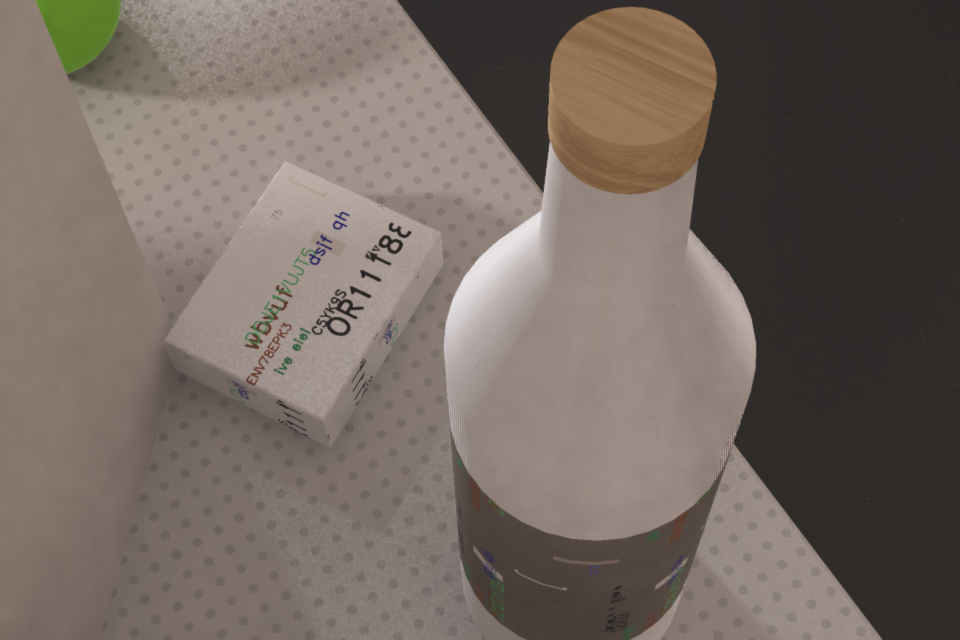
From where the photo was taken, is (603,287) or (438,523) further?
(438,523)

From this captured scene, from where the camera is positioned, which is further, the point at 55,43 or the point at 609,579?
the point at 55,43

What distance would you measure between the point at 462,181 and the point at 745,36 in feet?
3.249

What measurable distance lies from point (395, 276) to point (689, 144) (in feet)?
0.984

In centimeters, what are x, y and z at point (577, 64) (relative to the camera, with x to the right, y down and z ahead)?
(1.8, -4.6, 29.6)

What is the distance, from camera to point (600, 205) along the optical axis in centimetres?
31.1

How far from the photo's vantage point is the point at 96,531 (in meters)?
0.536

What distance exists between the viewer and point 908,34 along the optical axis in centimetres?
156.4

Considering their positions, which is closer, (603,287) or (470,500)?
(603,287)

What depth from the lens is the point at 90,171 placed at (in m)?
0.477

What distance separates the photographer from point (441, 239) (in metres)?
0.601

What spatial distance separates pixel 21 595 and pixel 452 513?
0.526 ft

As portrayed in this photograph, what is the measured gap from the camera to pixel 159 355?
578 millimetres

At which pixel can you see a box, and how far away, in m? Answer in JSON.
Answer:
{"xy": [306, 302], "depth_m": 0.583}

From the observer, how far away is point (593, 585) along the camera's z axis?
449 mm

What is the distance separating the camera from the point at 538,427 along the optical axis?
0.374 metres

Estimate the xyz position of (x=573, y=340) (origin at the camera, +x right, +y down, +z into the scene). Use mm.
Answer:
(20, 4, 354)

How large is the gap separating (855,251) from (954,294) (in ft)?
0.307
